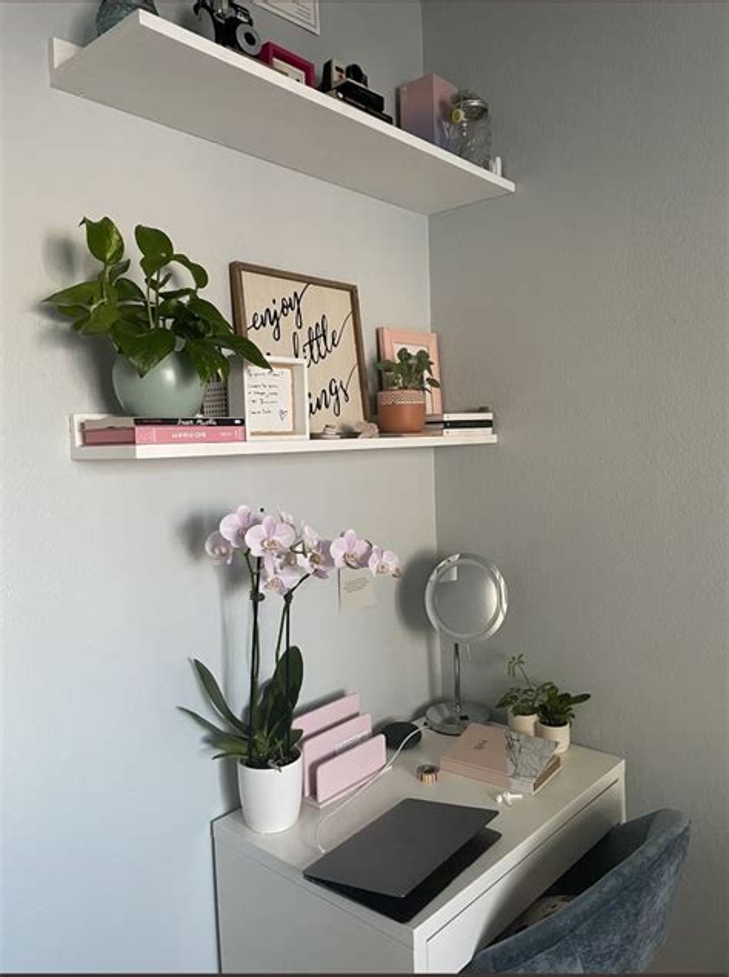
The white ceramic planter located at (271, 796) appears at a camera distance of 2.0 m.
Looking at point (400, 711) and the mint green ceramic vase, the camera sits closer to the mint green ceramic vase.
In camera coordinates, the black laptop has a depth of 1.8 m.
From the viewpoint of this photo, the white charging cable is 2.1 m away.
